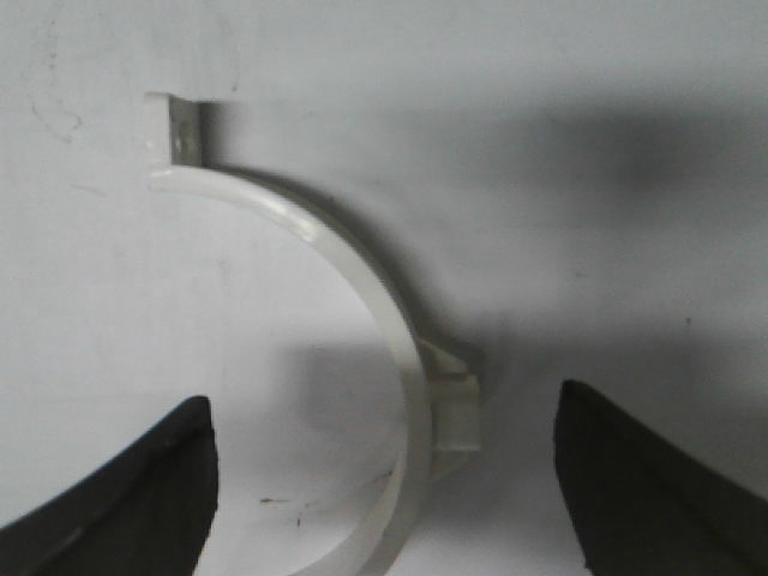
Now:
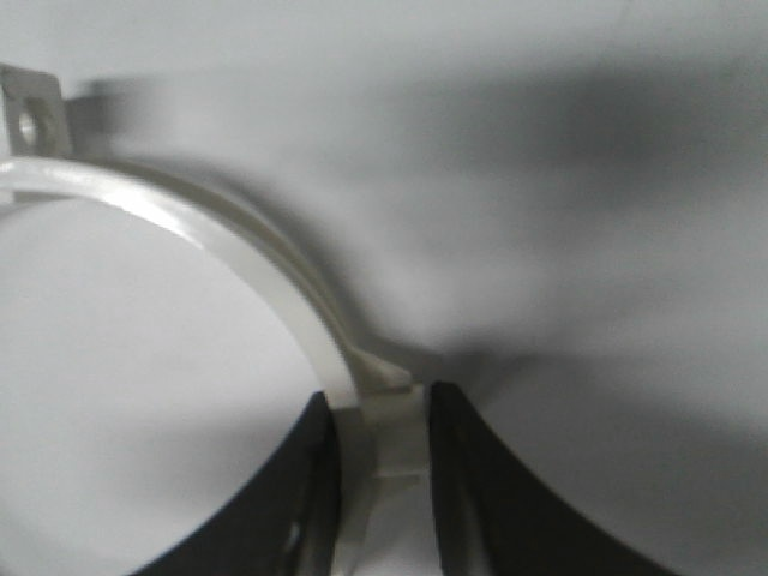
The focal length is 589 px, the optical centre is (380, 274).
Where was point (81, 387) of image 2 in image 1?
out of view
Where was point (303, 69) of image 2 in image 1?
out of view
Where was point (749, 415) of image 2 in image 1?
out of view
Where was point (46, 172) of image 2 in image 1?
moved
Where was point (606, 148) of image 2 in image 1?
out of view
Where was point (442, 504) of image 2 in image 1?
on the gripper
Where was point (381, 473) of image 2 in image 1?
moved
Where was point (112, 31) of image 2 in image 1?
out of view
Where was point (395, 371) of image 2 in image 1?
moved
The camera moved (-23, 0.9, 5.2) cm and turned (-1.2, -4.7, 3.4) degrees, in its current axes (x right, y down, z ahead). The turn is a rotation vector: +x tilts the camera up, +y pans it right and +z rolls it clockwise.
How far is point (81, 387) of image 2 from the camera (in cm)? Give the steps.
In image 1: out of view, so can't triangulate
Depth ≈ 13.7 cm
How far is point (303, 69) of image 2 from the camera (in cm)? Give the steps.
In image 1: out of view, so can't triangulate
Depth ≈ 12.2 cm
